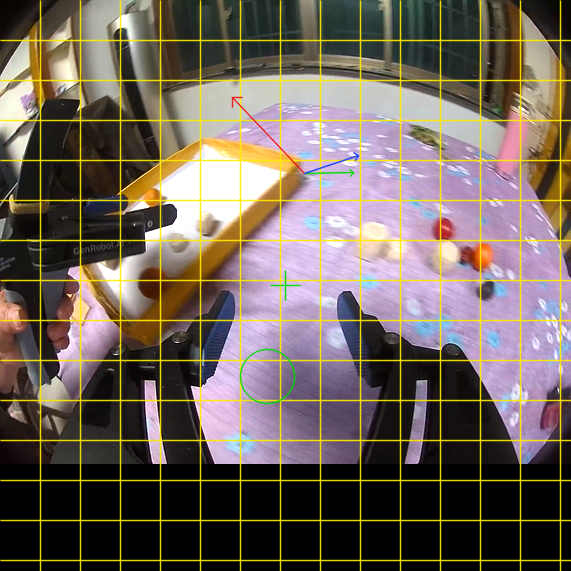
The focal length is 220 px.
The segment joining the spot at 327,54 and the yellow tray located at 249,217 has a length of 54.5 in.
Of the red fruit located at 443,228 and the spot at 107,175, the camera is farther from the spot at 107,175.
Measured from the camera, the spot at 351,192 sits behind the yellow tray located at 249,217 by 2.3 in.
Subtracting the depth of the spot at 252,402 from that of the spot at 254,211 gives 4.3 in.
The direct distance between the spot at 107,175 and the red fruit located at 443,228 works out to 45.3 in.
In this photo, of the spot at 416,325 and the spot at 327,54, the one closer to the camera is the spot at 416,325.
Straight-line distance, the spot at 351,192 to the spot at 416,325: 8.0 in.
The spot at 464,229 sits 9.5 in from the camera.
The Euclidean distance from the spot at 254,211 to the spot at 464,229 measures 11.9 in.
